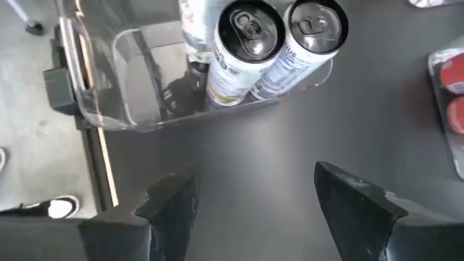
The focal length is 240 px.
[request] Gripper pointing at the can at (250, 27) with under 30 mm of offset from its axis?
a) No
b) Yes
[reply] a
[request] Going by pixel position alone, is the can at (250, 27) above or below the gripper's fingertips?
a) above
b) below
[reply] a
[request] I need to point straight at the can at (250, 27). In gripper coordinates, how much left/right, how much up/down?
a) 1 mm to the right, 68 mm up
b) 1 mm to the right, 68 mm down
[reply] a
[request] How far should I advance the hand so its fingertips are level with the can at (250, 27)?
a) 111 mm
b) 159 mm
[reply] a
